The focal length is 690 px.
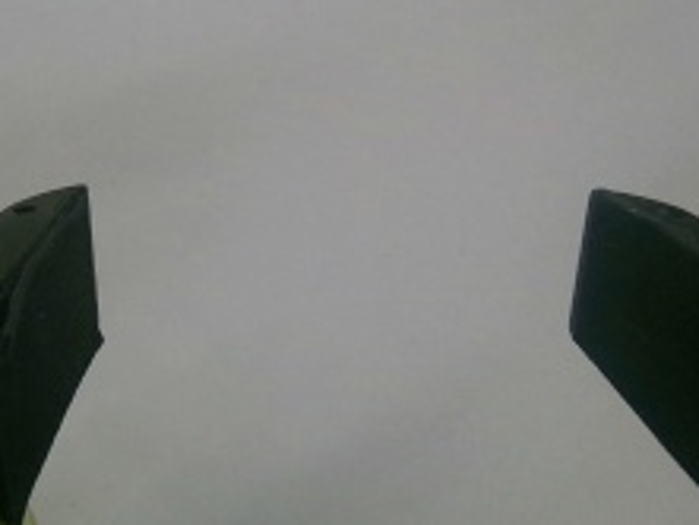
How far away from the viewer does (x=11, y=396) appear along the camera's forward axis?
0.068 metres

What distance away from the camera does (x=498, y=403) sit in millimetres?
259

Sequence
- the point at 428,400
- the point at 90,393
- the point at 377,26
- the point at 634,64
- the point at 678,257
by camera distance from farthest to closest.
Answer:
the point at 634,64, the point at 377,26, the point at 428,400, the point at 90,393, the point at 678,257

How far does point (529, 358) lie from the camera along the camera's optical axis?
270 mm

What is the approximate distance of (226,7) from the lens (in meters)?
0.257

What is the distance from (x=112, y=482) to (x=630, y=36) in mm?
318

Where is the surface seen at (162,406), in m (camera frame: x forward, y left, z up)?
(0.206, 0.057, -0.044)

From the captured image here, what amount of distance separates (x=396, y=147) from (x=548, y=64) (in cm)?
10.0

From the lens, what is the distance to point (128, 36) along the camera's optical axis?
0.772 feet

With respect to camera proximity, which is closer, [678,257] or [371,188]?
[678,257]

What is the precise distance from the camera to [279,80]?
258 mm

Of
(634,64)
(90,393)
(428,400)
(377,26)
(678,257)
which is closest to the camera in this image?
(678,257)

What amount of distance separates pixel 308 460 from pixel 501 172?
144mm

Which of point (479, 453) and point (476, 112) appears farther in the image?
point (476, 112)

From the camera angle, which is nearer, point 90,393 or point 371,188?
point 90,393

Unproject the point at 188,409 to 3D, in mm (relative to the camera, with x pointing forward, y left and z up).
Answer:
(209, 50, -45)

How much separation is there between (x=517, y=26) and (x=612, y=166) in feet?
0.252

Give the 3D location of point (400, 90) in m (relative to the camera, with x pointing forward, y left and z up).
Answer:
(0.282, -0.020, 0.071)

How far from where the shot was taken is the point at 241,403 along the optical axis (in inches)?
8.54

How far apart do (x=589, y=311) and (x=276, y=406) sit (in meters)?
0.131

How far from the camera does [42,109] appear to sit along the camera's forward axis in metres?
0.214

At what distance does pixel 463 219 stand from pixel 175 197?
4.50 inches

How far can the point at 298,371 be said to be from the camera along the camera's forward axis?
0.750 ft
